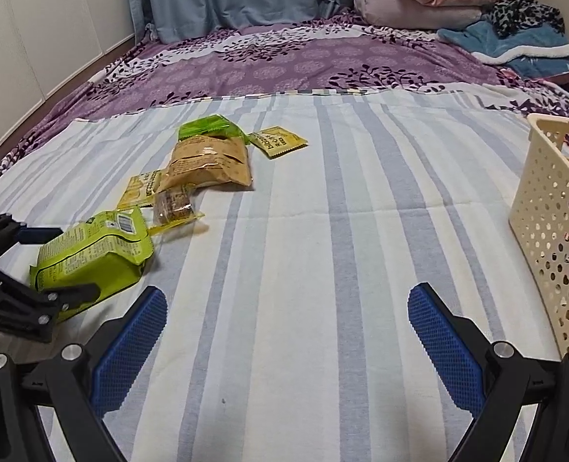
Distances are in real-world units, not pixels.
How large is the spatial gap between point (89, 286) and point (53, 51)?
111.7 cm

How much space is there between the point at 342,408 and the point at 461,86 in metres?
0.804

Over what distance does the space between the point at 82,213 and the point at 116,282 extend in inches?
6.15

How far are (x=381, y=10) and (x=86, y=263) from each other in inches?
53.21

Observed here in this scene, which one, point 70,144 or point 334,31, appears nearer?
point 70,144

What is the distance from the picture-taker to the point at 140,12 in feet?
3.607

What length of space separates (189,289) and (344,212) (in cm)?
15.2

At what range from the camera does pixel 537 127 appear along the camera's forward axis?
0.161 meters

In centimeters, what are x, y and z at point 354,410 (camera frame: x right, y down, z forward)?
(4.1, 11.0, 15.7)

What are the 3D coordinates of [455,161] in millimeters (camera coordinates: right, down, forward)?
(201, -78, 307)

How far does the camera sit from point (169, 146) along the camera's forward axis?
1.426 ft

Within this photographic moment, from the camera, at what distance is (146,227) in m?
0.275

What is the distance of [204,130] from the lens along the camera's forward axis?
33.1 cm

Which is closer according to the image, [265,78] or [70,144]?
[70,144]

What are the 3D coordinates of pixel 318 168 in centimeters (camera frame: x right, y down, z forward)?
(3.8, -6.9, 32.9)

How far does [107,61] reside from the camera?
105.2cm

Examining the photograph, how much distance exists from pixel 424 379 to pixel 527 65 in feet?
3.637

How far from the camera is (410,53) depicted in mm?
814

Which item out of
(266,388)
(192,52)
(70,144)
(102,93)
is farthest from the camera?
(192,52)

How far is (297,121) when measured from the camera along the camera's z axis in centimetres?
43.5

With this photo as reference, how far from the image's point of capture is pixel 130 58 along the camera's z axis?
1134 millimetres

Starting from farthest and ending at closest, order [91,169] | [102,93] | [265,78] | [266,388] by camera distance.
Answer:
[102,93] → [265,78] → [91,169] → [266,388]

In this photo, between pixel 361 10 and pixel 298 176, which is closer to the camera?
pixel 298 176
